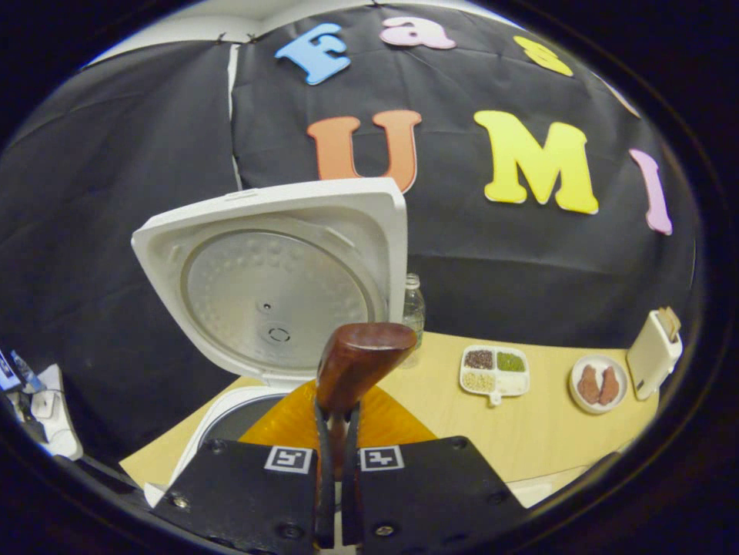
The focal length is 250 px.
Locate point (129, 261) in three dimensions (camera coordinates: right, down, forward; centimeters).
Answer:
(-82.5, -7.1, 55.3)

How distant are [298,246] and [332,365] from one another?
0.325ft

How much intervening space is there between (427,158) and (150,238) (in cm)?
61.4

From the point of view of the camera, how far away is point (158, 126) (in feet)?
1.368

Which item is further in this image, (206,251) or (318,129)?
(318,129)

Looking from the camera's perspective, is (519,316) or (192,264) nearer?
(192,264)

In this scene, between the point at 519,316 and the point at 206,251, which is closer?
the point at 206,251

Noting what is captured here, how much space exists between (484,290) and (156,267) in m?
0.678

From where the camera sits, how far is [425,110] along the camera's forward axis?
1.612 feet

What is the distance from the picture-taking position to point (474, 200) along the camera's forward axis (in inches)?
21.88

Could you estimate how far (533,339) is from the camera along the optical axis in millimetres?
598

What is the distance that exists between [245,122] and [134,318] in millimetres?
813

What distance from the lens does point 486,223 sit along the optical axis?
22.24 inches

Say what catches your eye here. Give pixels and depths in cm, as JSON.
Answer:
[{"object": "rice cooker", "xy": [267, 308], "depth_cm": 19.0}, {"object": "wooden spoon", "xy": [359, 366], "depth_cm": 7.4}, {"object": "divided tray", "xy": [494, 370], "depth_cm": 43.6}]

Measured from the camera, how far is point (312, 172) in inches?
23.59

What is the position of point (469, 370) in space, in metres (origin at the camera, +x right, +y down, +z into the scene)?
(0.213, 0.211, 0.448)

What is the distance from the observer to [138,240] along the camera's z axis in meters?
0.124

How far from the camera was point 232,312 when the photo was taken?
0.188 metres
